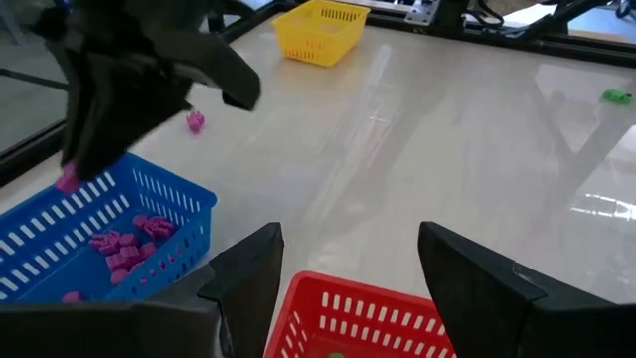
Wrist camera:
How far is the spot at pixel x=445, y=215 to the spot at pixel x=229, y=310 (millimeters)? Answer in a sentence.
The straight-line distance between the spot at pixel x=445, y=215 and the spot at pixel x=229, y=310 is 286mm.
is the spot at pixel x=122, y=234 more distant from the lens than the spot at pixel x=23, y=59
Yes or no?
No.
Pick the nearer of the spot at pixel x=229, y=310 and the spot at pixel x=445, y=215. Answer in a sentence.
Of the spot at pixel x=229, y=310 and the spot at pixel x=445, y=215, the camera is closer to the spot at pixel x=229, y=310.
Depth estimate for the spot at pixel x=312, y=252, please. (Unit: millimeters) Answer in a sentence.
Along the camera's viewing axis, the spot at pixel x=312, y=252 is 278mm out.
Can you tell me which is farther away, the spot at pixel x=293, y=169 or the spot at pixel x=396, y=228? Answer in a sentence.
As for the spot at pixel x=293, y=169 and the spot at pixel x=396, y=228, the farther away is the spot at pixel x=293, y=169.
